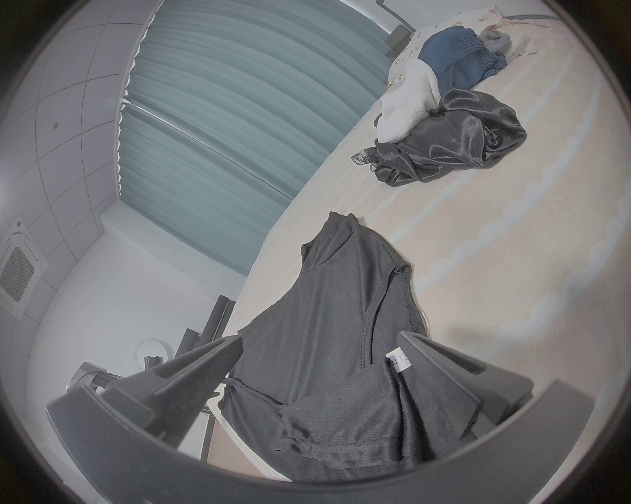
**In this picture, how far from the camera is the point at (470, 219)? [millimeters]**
125 mm.

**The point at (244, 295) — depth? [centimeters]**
93.9 cm.

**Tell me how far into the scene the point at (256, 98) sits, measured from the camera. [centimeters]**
106.0 cm.

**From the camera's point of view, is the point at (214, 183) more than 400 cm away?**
No.

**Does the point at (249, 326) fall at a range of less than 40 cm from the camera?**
No.

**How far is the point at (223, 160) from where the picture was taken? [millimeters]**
1434 mm.

